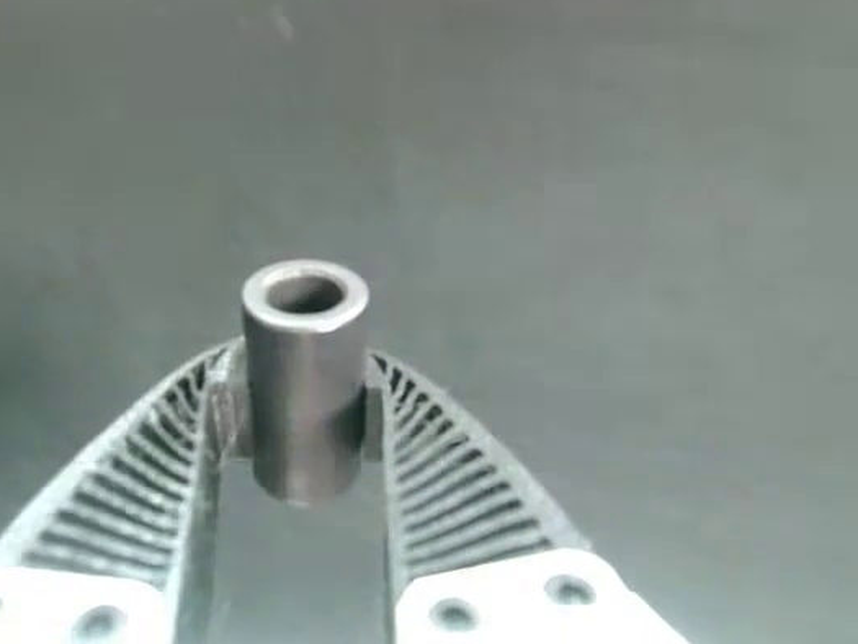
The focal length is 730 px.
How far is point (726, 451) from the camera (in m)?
0.263
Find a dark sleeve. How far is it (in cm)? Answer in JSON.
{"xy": [303, 384], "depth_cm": 11.3}
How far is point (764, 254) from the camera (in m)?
0.313
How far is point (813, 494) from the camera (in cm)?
26.2
